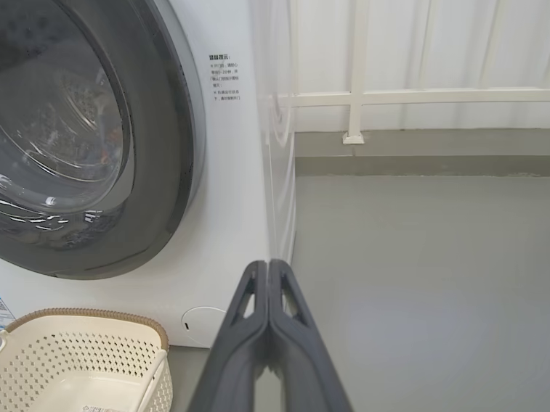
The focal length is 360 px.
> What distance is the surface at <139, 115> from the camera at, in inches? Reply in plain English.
Relative to the camera, the surface at <139, 115> sits at a depth of 13.3 inches.
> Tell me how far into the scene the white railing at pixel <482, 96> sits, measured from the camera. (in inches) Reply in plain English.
The distance between the lens and the white railing at pixel <482, 96> is 40.2 inches.
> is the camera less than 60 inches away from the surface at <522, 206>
Yes
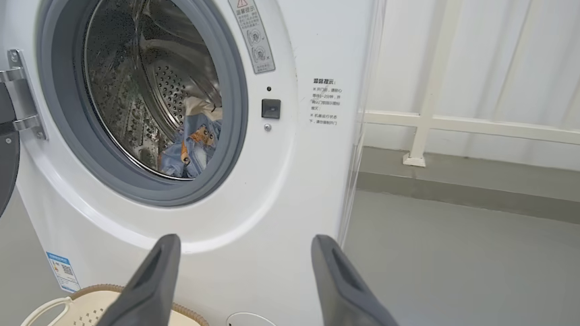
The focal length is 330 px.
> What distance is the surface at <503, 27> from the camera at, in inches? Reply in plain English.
Relative to the camera, the surface at <503, 27> sits at a depth of 37.5 inches.
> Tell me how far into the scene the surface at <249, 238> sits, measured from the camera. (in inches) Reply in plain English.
The distance between the lens and the surface at <249, 238> is 16.6 inches.
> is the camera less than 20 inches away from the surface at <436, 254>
No
